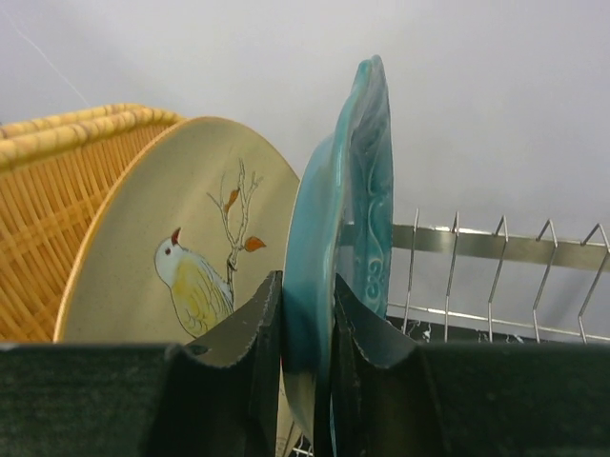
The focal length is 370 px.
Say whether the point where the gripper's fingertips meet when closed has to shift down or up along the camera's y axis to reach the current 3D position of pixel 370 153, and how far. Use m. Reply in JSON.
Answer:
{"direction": "up", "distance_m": 0.055}

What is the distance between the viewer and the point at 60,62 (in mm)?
445

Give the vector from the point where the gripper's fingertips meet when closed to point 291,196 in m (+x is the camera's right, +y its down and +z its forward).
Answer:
(-0.010, -0.044, 0.111)

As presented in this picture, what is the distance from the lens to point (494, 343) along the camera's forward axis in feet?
0.113

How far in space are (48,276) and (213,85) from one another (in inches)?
12.41

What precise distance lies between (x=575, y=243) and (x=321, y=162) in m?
0.233

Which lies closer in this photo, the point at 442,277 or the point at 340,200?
the point at 340,200

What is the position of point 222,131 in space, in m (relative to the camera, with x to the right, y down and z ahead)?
(-0.046, -0.054, 0.200)

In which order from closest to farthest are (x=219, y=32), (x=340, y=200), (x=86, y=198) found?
(x=340, y=200) → (x=86, y=198) → (x=219, y=32)

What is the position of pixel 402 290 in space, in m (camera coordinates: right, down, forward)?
(0.148, 0.092, 0.587)

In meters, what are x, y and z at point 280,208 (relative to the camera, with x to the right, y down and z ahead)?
(-0.019, -0.016, 0.254)

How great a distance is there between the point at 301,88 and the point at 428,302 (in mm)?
392

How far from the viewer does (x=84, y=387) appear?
0.104 ft

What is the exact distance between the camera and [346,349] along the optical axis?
76 millimetres

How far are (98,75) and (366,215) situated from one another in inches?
16.73

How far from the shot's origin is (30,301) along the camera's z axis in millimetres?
147

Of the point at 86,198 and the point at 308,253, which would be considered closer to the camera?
the point at 308,253

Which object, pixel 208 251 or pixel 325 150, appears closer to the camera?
pixel 325 150

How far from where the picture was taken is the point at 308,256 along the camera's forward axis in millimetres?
112

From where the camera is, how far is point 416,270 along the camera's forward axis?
55.3cm

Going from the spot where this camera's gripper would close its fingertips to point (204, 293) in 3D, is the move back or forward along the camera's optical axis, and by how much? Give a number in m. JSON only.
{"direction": "forward", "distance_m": 0.050}

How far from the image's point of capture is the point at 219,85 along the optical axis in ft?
1.350

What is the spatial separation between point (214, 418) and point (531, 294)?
585 mm

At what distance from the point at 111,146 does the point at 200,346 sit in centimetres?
15.2

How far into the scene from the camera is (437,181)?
0.425m

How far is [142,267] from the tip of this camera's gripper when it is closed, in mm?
73

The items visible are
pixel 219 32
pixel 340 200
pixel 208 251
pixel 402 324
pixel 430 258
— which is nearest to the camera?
pixel 340 200
